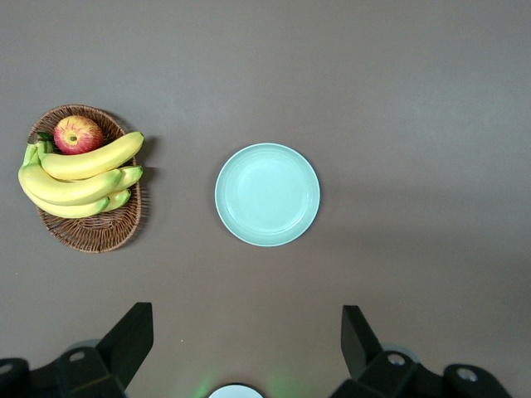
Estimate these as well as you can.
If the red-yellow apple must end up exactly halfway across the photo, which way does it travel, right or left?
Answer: right
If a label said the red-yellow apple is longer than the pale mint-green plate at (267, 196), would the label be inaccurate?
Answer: yes
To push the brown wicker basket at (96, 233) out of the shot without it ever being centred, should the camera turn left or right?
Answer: right
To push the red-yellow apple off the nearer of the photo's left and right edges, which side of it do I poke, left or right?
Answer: right
